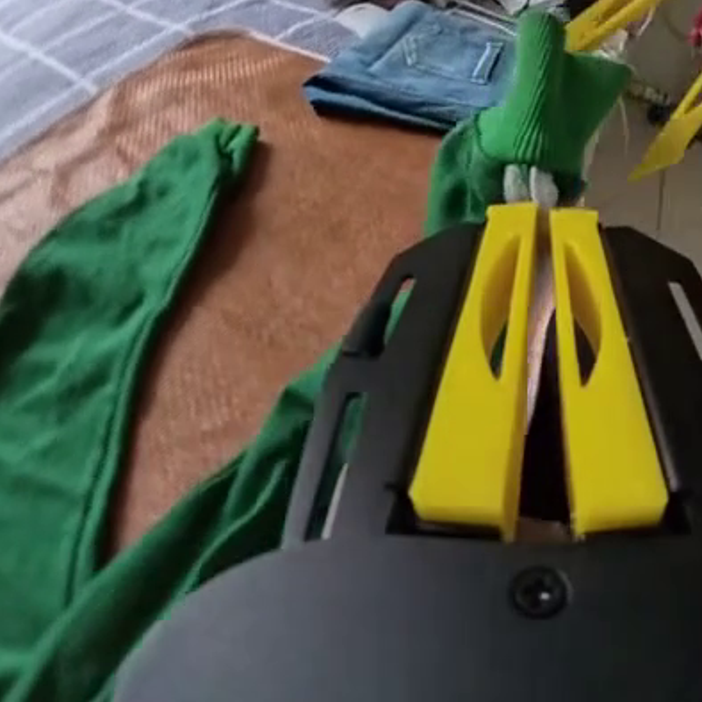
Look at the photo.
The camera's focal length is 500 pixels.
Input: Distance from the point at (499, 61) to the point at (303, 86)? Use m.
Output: 0.516 metres
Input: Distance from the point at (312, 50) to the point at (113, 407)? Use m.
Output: 0.982 metres
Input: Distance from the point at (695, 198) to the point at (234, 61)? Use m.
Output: 2.251 metres
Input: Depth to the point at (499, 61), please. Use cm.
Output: 109.4 centimetres
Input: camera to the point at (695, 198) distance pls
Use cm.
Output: 203.7 centimetres
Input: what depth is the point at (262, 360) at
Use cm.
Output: 72.0 centimetres
